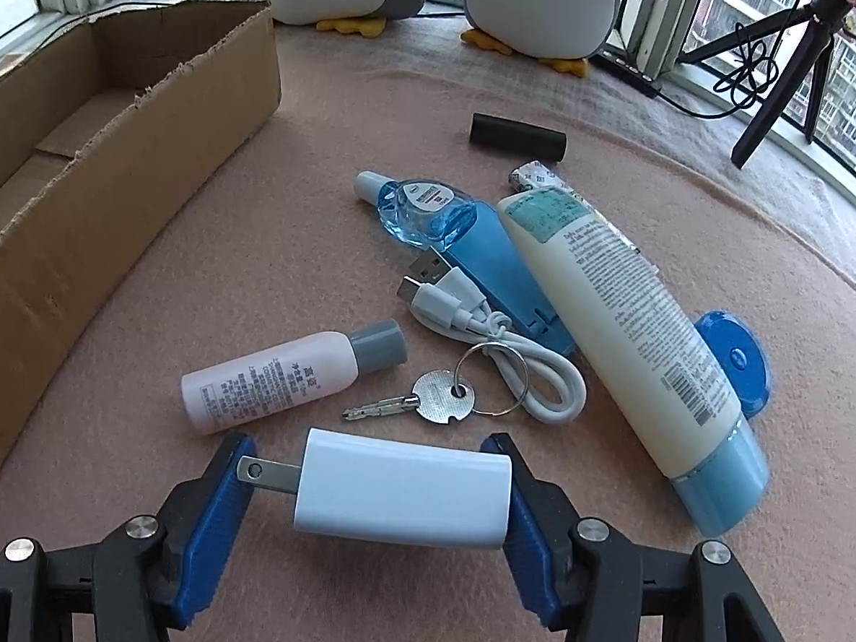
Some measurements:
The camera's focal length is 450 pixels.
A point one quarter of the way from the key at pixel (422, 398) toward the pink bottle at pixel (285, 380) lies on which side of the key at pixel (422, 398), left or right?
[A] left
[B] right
[A] left
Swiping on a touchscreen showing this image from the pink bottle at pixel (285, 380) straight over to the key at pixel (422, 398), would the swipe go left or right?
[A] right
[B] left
[A] right
